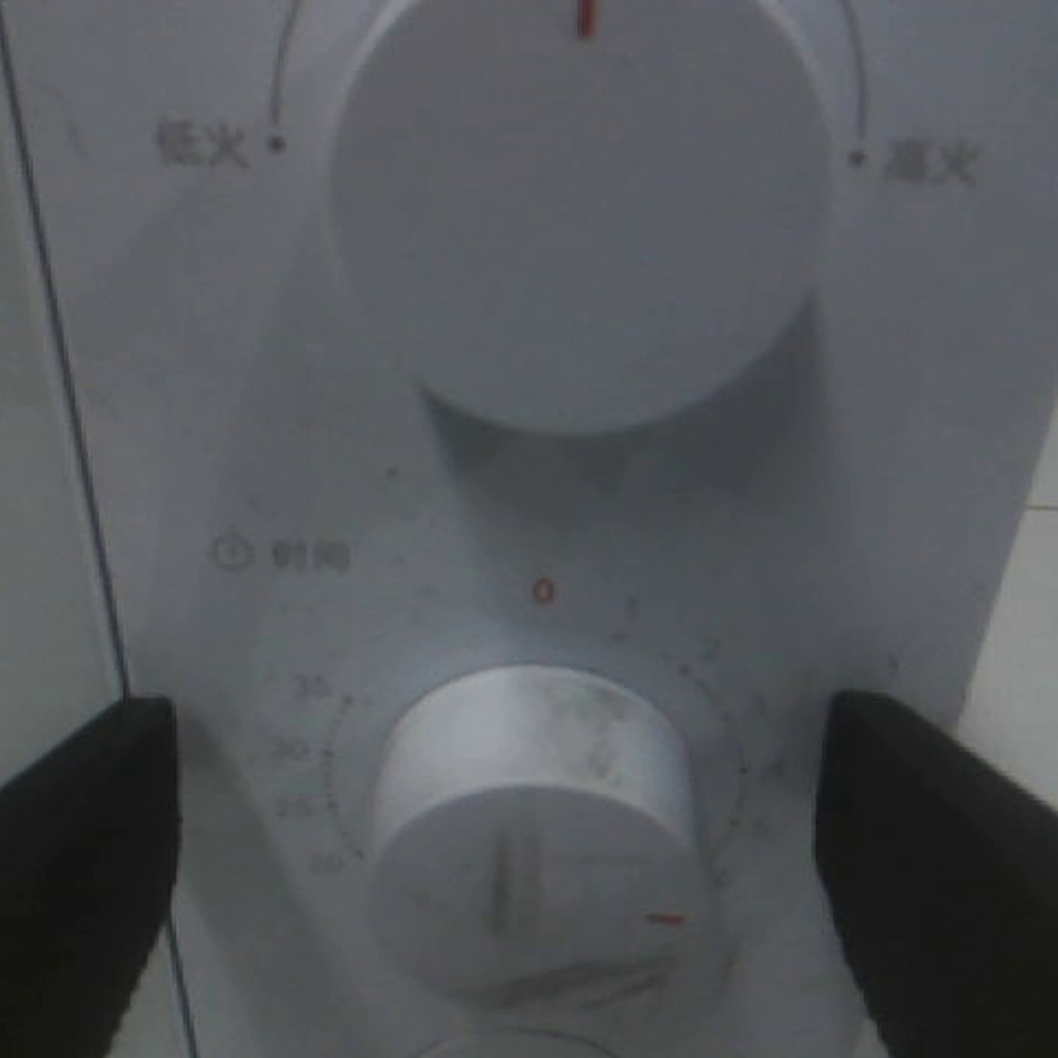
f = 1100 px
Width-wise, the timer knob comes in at 35mm.
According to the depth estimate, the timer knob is 113mm from the camera.
